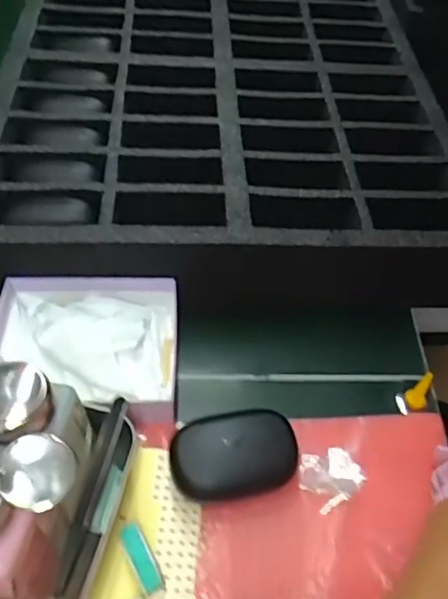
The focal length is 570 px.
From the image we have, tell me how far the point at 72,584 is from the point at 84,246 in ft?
0.754

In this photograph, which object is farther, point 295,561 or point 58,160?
point 58,160

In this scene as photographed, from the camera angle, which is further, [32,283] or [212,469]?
[32,283]

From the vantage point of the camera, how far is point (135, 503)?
0.381m

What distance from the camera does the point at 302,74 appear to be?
0.605m

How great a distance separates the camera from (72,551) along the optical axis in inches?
13.53

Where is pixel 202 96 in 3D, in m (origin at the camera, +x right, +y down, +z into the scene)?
(-0.021, -0.200, 0.567)

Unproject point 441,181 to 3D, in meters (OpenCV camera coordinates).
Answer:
(0.196, -0.106, 0.504)

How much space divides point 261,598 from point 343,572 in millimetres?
56

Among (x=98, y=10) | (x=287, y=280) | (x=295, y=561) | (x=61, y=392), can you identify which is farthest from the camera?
(x=98, y=10)

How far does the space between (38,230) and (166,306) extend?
0.386 ft

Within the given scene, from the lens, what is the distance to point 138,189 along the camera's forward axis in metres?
0.475

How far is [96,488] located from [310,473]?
0.149 m

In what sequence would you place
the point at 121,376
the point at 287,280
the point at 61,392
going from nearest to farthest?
the point at 61,392
the point at 121,376
the point at 287,280

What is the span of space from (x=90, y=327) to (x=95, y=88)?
0.859 ft

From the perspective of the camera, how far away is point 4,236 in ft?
1.409

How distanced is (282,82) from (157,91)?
13.1cm

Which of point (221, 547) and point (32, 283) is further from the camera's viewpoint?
point (32, 283)

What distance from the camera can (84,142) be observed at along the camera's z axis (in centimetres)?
50.8

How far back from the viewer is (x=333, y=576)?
0.357 metres

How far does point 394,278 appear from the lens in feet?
1.566

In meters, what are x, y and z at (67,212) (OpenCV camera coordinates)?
(-0.123, -0.068, 0.458)

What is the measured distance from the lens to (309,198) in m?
0.483
